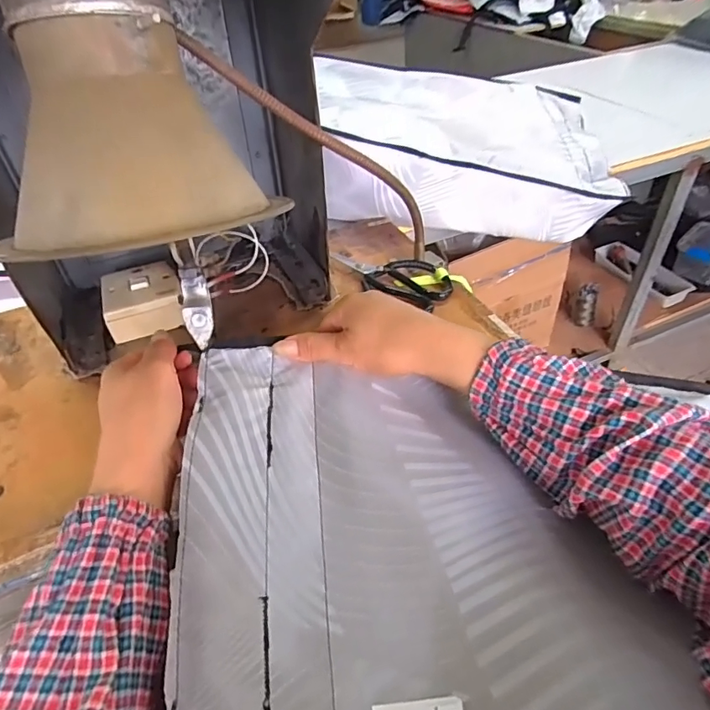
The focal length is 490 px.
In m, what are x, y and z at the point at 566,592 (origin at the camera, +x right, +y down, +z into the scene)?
(0.116, 0.130, 0.271)

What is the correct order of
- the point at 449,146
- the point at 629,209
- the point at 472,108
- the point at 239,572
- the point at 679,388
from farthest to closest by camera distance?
the point at 629,209 → the point at 472,108 → the point at 449,146 → the point at 679,388 → the point at 239,572

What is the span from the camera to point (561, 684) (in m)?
0.238

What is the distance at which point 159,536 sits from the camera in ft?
0.960

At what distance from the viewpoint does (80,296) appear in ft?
1.911

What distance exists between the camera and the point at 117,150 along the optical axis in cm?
32.0

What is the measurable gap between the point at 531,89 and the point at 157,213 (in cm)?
79.8

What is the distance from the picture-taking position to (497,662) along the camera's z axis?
24.2 cm

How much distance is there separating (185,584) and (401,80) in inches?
32.03

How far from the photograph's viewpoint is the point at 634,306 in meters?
1.292

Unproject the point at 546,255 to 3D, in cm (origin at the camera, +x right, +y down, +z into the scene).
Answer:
(44.5, -23.1, 114.7)

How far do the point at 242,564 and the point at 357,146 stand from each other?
0.543m

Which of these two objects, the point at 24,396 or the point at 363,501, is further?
the point at 24,396

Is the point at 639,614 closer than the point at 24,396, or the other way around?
the point at 639,614

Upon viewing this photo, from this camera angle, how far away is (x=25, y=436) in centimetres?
47.1

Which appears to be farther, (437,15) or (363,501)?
(437,15)

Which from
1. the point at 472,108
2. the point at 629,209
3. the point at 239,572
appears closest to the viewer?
the point at 239,572

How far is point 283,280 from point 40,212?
331 millimetres

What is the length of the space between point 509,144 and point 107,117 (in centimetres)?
56.9

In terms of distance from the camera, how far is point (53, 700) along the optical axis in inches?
8.68

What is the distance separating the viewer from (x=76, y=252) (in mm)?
303

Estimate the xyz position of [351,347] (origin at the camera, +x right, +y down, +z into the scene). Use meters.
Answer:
(-0.003, -0.006, 0.368)
